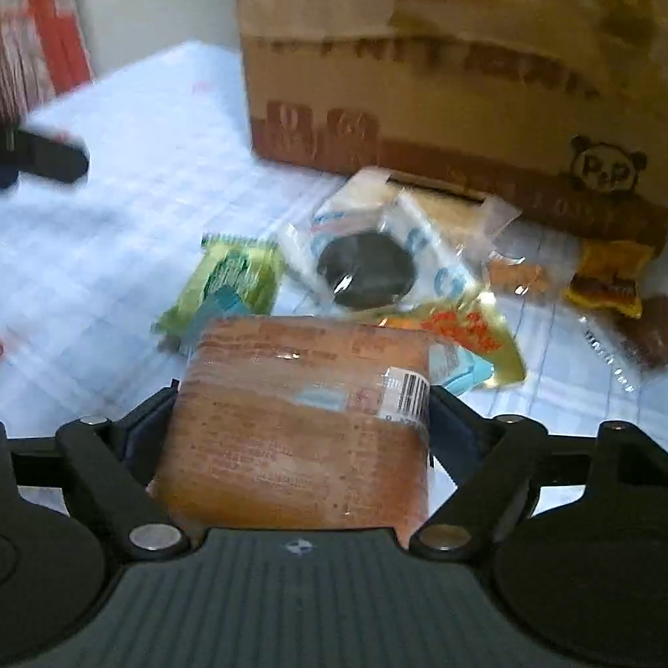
Operator: To place the dark round cookie at the big orange-brown packet at (297,420), would a person move it down or up in the picture?
Robot: down
Operator: in this photo, which way does the green packet at (229,280) have to slide to end up at the dark round cookie: right or left?
Robot: right
Operator: Seen from the camera, does the green packet at (229,280) have to move closer or farther to get over to the big orange-brown packet at (297,420)?
Robot: closer
Operator: Does the big orange-brown packet at (297,420) have to move farther from or closer to the camera to get to the dark round cookie?
Robot: farther
Operator: Does the dark round cookie stay within the width that fits between gripper fingers opened to 1 in?
Robot: no
Operator: Down or up: in the picture, where is the big orange-brown packet at (297,420) compared with the green packet at (229,280)?
Robot: down
